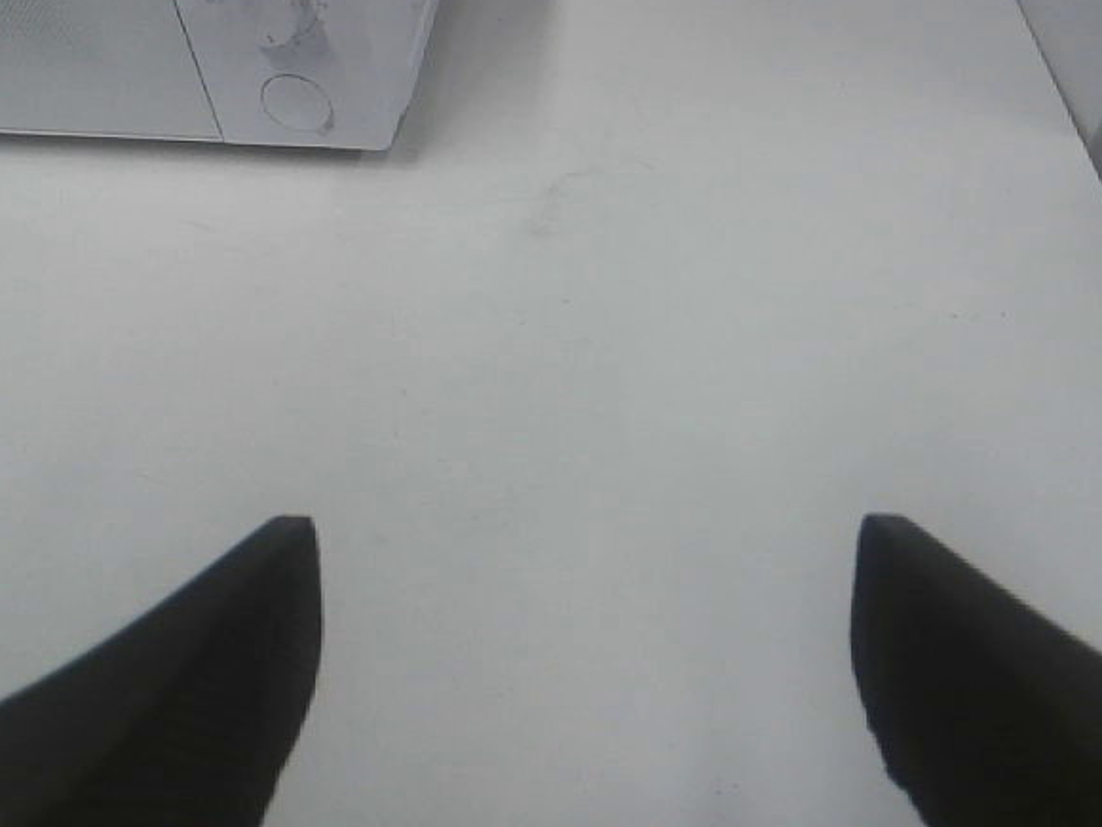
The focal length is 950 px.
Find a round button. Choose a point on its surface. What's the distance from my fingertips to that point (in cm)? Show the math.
Where the fingertips would meet: pixel (590, 581), depth ~ 12.0 cm
Round button: pixel (295, 103), depth ~ 49.9 cm
Forward = object depth - fingertip depth = 49.9 - 12.0 = 37.9 cm
Right of the fingertips ~ -15.4 cm
Down from the fingertips ~ -15.2 cm
Distance = sqrt(forward**2 + right**2 + down**2) = sqrt(37.9**2 + (-15.4)**2 + (-15.2)**2) = 43.6 cm
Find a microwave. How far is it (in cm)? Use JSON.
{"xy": [261, 29], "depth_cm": 44.8}
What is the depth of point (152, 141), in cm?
54.7
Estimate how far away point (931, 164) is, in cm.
54.3
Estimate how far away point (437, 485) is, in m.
0.404
